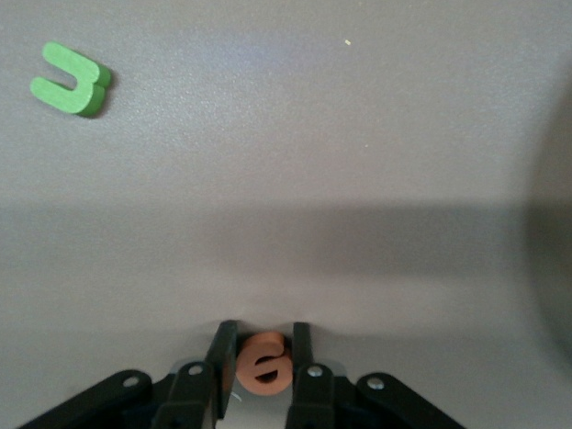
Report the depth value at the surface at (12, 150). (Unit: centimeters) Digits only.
15.4
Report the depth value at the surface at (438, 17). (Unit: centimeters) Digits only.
13.6
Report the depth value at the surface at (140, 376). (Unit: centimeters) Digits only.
11.3
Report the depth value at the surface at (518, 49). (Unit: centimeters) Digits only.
13.5
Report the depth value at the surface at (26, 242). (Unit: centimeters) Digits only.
15.9
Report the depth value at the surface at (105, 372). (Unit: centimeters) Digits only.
16.5
